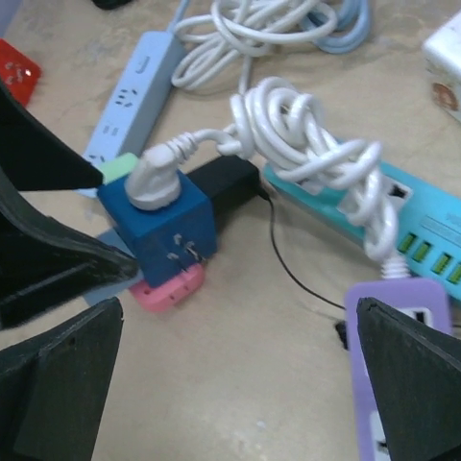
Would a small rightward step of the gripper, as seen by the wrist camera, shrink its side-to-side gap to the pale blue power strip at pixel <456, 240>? yes
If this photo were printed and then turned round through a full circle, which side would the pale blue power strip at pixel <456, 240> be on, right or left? right
